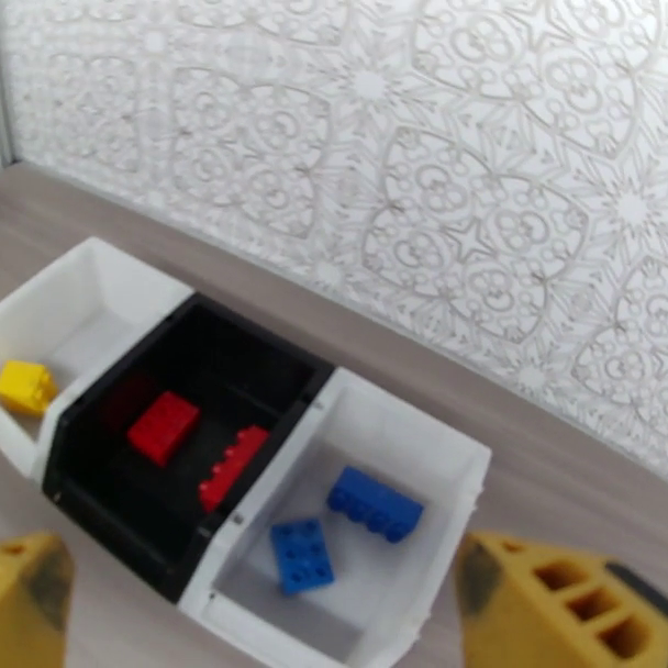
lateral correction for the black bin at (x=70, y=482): left by 128 mm
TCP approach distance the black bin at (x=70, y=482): 134 mm
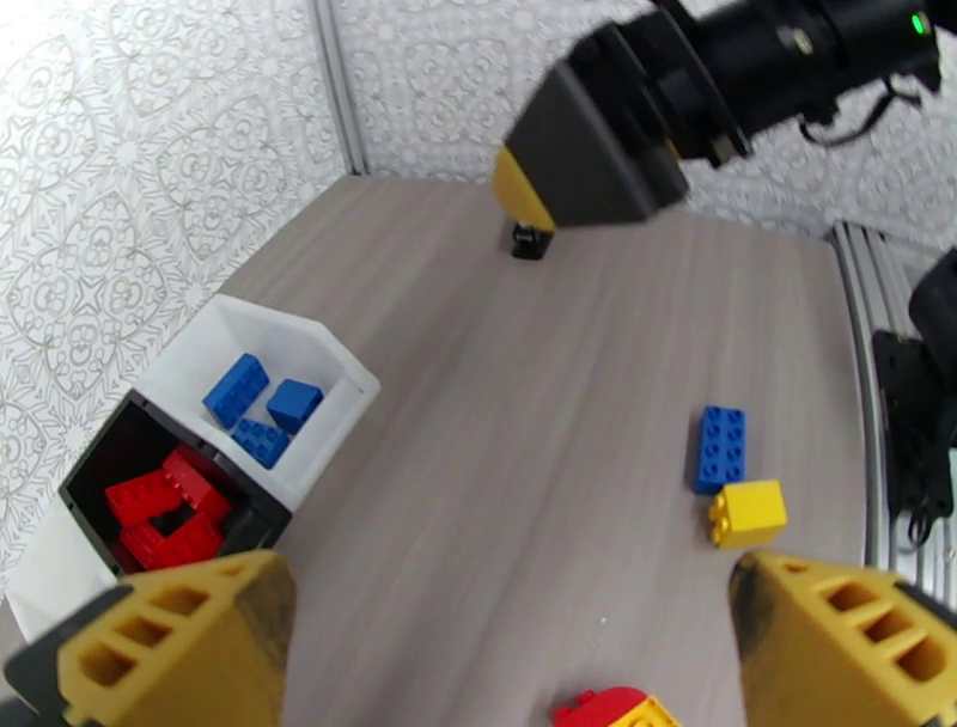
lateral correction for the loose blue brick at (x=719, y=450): right by 142 mm
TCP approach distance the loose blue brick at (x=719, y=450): 181 mm
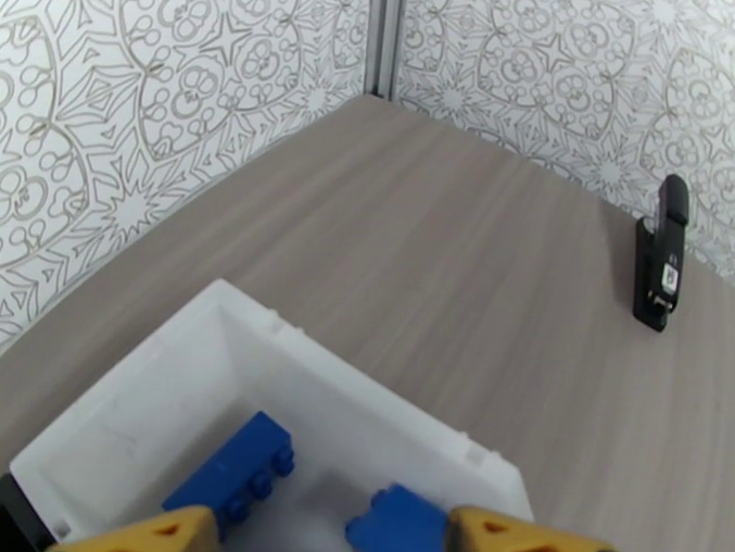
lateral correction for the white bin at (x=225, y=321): left by 43 mm
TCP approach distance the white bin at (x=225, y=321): 106 mm
